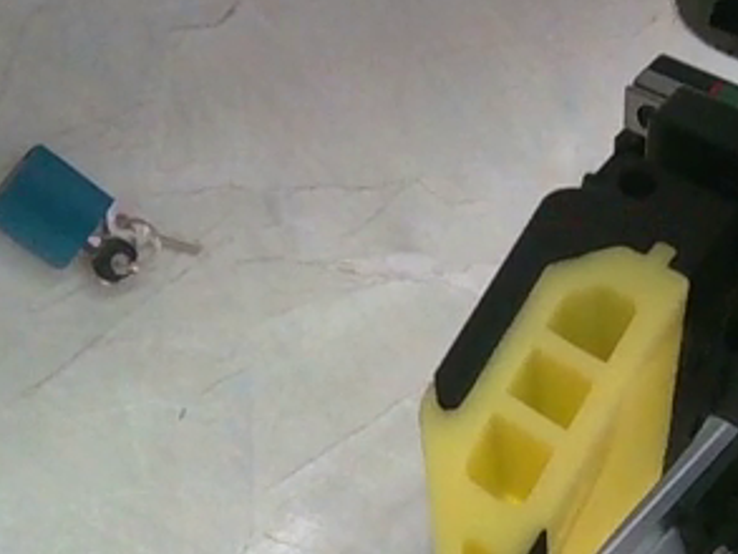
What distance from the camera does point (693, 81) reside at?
157mm

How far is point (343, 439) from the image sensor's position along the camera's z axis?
1.112ft

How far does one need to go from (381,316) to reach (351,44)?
98mm

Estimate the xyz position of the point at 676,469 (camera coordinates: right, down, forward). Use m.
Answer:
(0.145, 0.091, 0.449)

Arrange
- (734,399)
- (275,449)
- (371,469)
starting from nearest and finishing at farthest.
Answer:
(734,399) < (275,449) < (371,469)

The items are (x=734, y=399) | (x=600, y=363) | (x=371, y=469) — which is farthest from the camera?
(x=371, y=469)

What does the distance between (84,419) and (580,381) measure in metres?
0.189

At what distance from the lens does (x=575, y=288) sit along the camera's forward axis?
140mm

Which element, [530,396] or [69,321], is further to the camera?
[69,321]

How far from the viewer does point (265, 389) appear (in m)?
0.323

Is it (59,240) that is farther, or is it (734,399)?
(59,240)

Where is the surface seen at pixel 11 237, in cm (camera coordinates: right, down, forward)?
(-9.4, -1.0, 28.2)

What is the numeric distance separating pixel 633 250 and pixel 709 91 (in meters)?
0.032

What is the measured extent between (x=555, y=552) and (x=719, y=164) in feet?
0.205

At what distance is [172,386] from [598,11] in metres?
0.272

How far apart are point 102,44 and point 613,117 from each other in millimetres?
239

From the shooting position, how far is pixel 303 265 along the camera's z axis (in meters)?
0.338

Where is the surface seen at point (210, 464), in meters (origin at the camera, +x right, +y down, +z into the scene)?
(-0.047, 0.057, 0.309)

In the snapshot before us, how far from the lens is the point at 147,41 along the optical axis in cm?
31.6

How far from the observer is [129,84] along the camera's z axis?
310mm

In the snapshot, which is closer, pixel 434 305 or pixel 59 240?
pixel 59 240

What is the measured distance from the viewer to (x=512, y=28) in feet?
1.367

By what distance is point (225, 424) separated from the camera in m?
0.314
